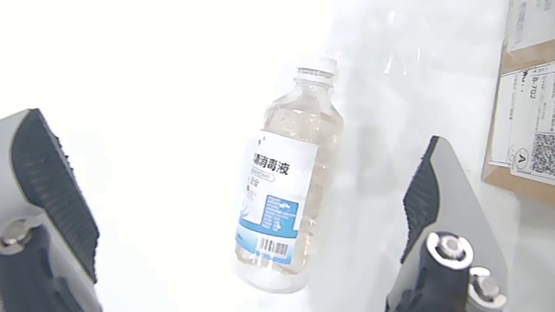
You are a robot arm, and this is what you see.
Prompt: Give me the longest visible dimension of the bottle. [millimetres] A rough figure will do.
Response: 179

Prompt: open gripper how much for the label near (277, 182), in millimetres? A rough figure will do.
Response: 46

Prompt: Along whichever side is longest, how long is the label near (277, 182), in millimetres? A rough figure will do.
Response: 90

